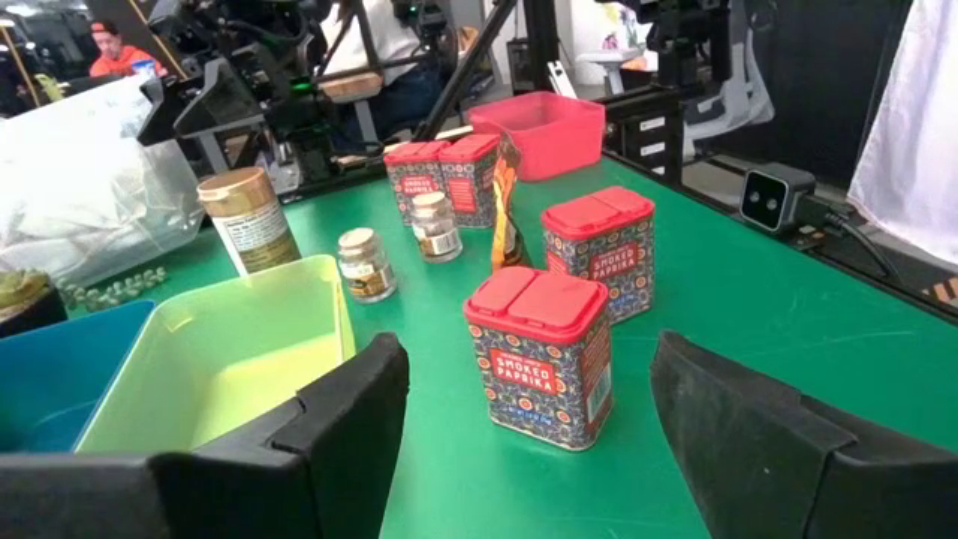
### My hand camera: how far up or down to the blue bin near (62, 360) from my aim in centimetres?
Down 11.9 centimetres.

### Give the distance from the end effector fingertips to the light green bin near (244, 337). I need it in centimetres.
Around 30.8 centimetres.

### After a 10 centimetres push forward along its pointing axis, is the end effector still shy of the blue bin near (62, 360)? Yes or no?
Yes.

### What is the lateral distance, with direction, from the gripper tips to the blue bin near (62, 360) in centimetres?
Left 31.2 centimetres.

